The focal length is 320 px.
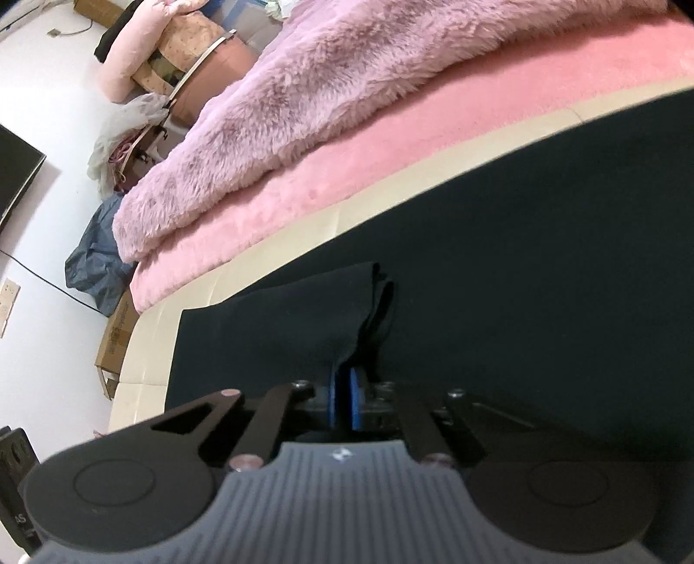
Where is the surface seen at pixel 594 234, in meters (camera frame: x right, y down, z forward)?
(0.111, -0.026, 0.112)

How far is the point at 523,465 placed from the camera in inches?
2.00

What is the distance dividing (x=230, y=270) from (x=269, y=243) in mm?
73

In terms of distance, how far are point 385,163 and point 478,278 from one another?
0.160m

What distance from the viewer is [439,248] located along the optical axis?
15.3cm

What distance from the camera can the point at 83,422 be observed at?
3.261ft

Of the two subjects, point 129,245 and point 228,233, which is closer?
point 228,233

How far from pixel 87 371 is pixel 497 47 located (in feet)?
5.392

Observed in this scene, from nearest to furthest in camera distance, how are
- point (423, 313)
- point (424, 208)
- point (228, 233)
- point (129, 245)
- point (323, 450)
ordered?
point (323, 450)
point (423, 313)
point (424, 208)
point (228, 233)
point (129, 245)

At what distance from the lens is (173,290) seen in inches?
20.00

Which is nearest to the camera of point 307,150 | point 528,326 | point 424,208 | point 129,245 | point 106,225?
point 528,326

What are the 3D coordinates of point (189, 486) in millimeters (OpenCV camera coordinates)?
(-28, 35, 46)

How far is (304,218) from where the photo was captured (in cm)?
30.8

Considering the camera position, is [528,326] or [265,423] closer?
[265,423]

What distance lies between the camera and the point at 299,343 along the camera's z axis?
6.91 inches

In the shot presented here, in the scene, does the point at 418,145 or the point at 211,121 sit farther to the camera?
the point at 211,121

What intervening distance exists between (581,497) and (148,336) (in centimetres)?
60.7

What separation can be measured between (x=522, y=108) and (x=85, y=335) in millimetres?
1634

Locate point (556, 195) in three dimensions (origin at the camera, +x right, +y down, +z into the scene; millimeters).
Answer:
(100, -45, 124)

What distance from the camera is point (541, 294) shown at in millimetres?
113

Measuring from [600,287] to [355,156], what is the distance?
0.772 feet

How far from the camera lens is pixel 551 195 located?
124 millimetres

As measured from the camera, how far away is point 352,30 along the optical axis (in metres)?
0.216
